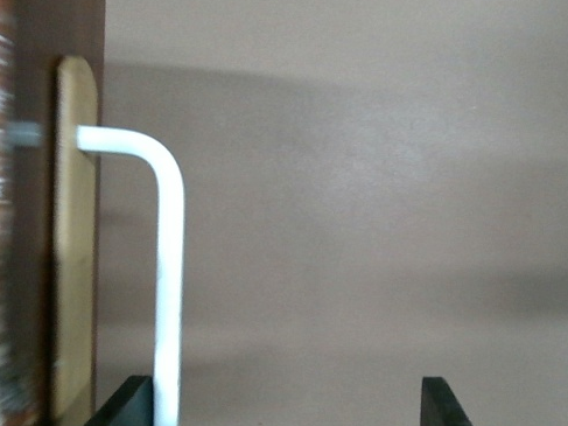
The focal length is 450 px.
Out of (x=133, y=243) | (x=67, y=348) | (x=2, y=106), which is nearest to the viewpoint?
(x=2, y=106)

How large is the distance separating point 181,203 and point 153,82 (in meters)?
0.18

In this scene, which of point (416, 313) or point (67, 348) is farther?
point (416, 313)

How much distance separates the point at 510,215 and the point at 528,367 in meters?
0.11

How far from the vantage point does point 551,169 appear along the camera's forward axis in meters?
0.32

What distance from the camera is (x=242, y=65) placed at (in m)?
0.30

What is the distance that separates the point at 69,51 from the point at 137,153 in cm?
4.4

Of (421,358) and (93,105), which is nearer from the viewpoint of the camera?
(93,105)

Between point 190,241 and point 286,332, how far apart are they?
87 mm

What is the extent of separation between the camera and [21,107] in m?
0.13

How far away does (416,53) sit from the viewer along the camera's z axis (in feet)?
1.03

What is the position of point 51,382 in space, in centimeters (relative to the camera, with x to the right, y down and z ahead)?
(-7.1, 5.2, 14.0)

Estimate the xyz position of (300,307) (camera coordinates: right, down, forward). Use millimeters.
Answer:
(11, 64, 301)

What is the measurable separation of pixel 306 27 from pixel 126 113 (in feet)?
0.42

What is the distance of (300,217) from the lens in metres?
0.30

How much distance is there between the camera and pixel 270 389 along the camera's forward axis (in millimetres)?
297

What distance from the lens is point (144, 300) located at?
0.957 feet

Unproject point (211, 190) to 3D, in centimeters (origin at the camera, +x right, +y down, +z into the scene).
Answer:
(-4.6, -1.4, 29.8)

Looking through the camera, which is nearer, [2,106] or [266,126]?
[2,106]

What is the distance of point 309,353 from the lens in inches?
11.84

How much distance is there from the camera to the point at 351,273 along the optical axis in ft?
1.00

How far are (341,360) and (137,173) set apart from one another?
7.16 inches

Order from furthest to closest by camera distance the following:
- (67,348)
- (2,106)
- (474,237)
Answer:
1. (474,237)
2. (67,348)
3. (2,106)
